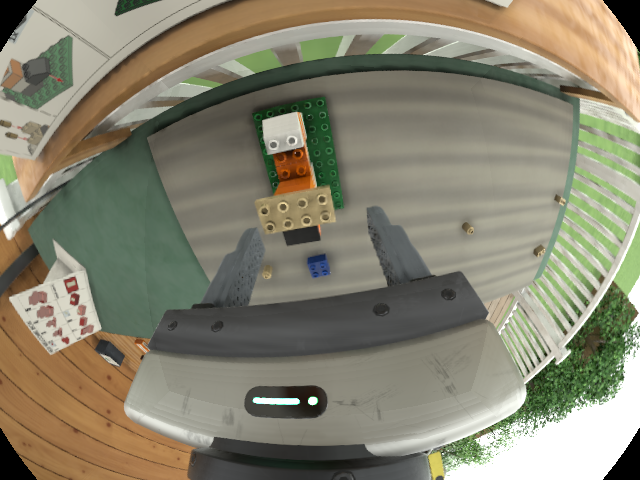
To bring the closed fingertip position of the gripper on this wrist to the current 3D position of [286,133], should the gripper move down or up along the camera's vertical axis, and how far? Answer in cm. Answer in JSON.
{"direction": "up", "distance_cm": 8.3}

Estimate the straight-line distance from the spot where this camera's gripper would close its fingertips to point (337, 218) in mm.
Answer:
190

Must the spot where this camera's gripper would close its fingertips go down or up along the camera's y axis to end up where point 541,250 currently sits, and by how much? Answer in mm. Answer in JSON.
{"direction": "down", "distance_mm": 34}

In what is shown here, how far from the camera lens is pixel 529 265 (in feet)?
1.38

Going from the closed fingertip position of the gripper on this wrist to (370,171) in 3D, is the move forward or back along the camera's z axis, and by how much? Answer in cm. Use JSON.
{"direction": "forward", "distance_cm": 14.7}

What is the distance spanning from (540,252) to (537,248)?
0.047ft

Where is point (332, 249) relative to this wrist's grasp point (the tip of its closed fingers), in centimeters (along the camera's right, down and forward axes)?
(2.5, 2.3, 21.6)

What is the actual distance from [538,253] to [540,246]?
27mm

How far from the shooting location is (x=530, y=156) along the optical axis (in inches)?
10.66

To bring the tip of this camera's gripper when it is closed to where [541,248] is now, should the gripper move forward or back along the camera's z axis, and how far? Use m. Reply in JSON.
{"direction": "forward", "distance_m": 0.222}

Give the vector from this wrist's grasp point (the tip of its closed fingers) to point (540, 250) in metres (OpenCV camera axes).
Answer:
(0.570, 0.034, 0.221)

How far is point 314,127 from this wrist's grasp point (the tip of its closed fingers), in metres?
0.17

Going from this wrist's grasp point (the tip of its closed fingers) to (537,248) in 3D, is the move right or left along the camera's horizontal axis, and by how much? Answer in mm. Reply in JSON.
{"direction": "right", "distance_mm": 568}

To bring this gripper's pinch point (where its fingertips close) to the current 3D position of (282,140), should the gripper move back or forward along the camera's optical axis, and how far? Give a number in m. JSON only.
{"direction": "forward", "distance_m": 0.023}

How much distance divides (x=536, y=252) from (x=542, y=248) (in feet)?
0.08

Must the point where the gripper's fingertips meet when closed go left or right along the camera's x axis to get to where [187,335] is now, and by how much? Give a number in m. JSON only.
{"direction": "left", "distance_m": 0.039}

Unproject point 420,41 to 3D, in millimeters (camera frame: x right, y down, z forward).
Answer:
(177, -350, 255)

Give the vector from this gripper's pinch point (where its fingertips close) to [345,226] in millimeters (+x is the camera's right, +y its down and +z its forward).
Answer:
(44, -14, 194)

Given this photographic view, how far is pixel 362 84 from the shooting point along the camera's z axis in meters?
0.23

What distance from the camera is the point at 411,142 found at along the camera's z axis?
10.88 inches
